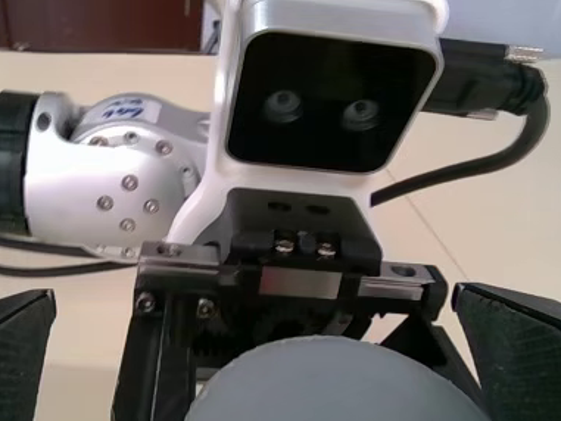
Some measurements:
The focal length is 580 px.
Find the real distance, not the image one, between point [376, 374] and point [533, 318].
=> 24 mm
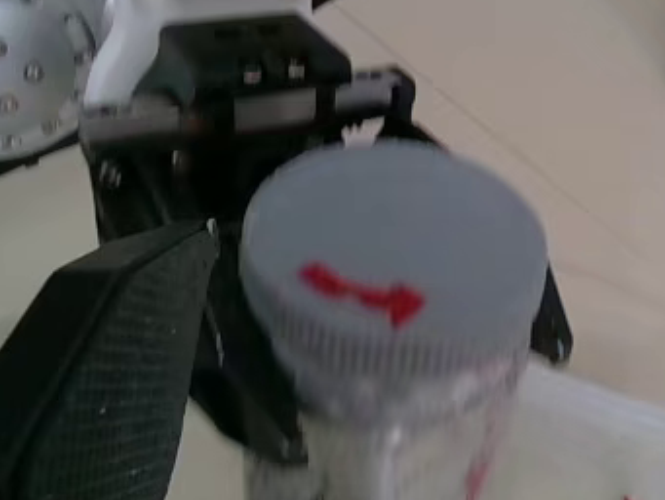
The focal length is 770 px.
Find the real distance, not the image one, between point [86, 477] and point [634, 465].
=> 270 mm
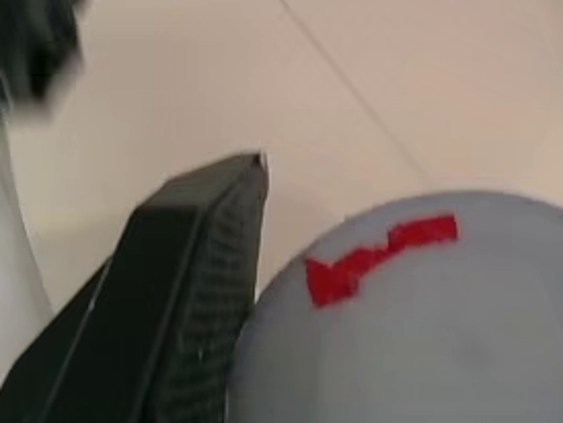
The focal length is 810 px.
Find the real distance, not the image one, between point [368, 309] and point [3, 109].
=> 117 mm
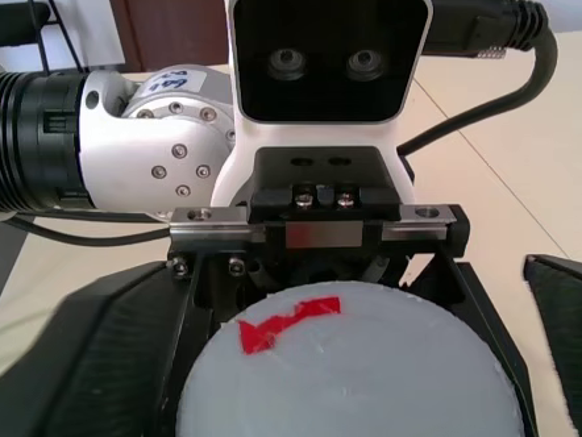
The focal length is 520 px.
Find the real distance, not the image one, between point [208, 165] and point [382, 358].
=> 133 mm
